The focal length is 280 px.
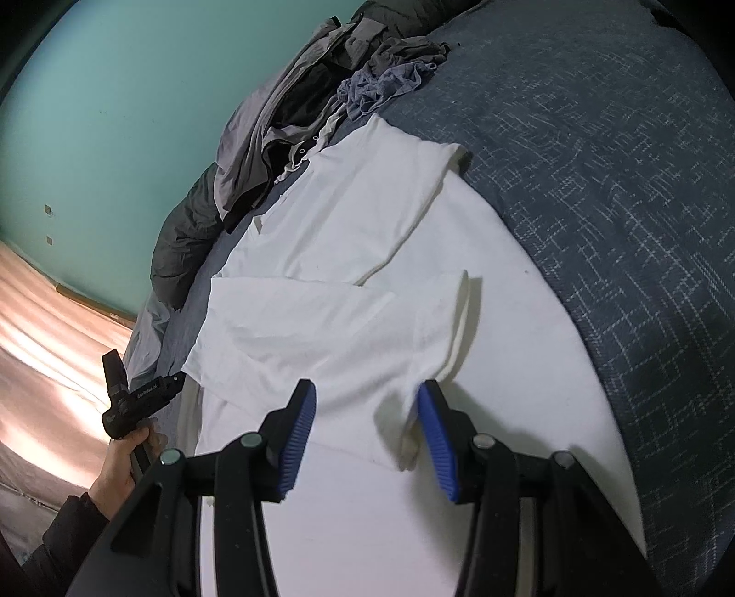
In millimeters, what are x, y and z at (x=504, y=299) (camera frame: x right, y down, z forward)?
(61, -7, 117)

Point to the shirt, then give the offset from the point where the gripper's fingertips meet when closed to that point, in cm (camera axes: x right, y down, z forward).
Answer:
[345,229], offset (-2.1, -11.1, 10.9)

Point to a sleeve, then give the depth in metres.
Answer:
[348, 331], 0.176 metres

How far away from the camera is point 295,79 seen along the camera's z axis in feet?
1.46

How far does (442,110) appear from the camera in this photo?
0.731 feet

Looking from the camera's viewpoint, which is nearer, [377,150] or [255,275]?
[377,150]

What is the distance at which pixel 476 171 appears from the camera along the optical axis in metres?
0.16

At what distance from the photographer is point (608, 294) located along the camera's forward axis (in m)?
0.08

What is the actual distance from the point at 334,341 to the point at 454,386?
3.54 inches

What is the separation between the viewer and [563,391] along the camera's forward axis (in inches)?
3.28

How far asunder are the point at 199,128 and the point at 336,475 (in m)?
1.30

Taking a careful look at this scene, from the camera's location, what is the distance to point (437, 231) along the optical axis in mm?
164

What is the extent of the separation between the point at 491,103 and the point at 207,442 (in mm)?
474

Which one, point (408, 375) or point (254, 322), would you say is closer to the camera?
point (408, 375)

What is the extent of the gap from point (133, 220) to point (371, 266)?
1599 millimetres

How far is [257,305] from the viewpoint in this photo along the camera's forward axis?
0.970 ft

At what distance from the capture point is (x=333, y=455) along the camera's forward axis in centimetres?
15.2

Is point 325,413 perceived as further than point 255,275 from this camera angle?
No

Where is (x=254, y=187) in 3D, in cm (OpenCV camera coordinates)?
(-26.7, -30.3, 58.0)
